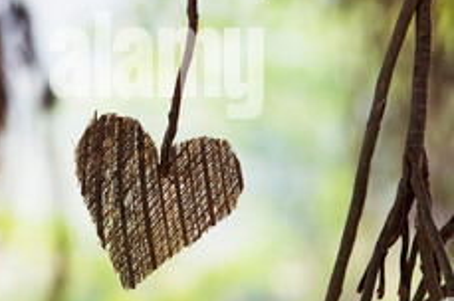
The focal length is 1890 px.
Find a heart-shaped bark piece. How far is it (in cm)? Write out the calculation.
Location: (149, 195)
Opposite edges: (78, 179), (234, 204)
Size in pixels = sqrt((234 - 78)^2 + (204 - 179)^2) = 158 px
True size: about 6.8 cm
Depth = focal length * true size / size in pixels = 1890 * 6.8 / 158 = 81.3 cm
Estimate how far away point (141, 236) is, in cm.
80.9
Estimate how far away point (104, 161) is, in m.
0.807
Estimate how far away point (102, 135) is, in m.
0.804
